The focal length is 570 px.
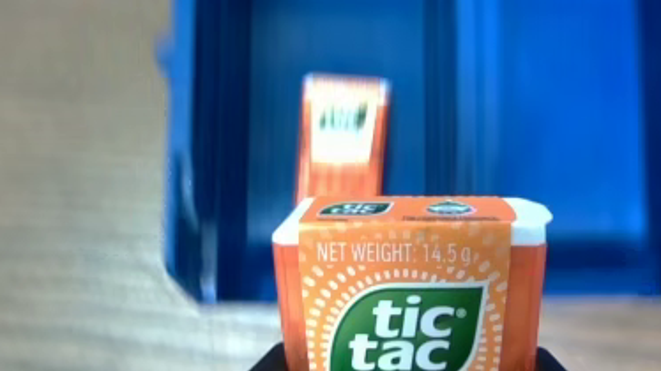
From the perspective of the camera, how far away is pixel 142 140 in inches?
10.61

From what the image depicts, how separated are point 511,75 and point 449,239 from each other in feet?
0.667

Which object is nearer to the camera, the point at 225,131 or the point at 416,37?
the point at 225,131

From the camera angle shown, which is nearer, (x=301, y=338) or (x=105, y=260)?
(x=301, y=338)

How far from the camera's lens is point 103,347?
0.866ft

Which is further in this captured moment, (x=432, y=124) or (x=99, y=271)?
(x=99, y=271)

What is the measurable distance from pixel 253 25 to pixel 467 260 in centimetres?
21.3

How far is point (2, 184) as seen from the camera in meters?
0.273

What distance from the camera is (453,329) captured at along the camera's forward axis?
0.241 ft

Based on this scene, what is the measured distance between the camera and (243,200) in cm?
24.8

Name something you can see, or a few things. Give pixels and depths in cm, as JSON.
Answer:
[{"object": "orange candy box", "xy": [412, 292], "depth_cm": 7.3}]

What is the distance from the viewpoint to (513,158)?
25.2 cm

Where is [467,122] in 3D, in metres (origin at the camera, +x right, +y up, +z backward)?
(0.043, 0.020, -0.175)

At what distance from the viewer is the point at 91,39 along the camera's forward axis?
27.5 centimetres

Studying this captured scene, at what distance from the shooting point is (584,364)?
0.246 meters

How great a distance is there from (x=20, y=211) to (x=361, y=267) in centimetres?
24.2

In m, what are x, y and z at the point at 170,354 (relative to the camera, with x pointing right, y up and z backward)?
(-0.068, -0.073, -0.261)

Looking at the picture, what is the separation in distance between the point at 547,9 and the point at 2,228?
26.5 cm
